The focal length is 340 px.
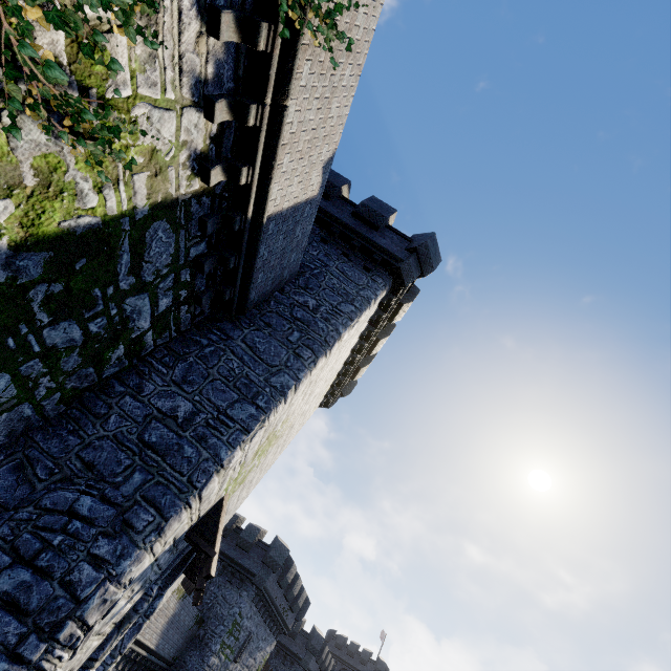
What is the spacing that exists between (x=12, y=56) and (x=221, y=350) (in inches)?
237

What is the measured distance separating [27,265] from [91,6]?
9.62ft

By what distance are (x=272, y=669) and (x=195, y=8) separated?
50.6 m

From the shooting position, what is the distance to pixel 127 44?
12.2 feet

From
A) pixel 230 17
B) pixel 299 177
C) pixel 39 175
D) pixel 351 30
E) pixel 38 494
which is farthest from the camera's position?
pixel 299 177

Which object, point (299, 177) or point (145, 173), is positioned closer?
point (145, 173)

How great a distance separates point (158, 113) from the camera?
4469 mm

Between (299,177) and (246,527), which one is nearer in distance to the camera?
(299,177)

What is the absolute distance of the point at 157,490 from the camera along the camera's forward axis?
19.6ft

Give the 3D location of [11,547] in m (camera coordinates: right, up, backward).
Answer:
(-4.55, -2.98, -4.70)

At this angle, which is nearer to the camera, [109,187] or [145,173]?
[109,187]

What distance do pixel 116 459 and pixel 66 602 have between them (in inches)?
80.2

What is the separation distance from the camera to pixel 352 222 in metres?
13.8

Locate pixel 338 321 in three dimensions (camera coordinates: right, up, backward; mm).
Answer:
(81, 437, -10367)

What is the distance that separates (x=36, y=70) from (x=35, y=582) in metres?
6.11

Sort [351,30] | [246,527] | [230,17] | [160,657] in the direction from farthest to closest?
[246,527], [160,657], [351,30], [230,17]

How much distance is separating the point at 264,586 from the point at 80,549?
26.3m

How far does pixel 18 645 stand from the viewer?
4258mm

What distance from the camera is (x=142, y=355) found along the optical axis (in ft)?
24.1

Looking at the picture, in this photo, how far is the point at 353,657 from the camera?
56688 millimetres

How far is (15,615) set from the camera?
14.3ft

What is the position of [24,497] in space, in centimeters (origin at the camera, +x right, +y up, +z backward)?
(-493, -257, -532)

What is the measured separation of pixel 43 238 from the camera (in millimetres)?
4180
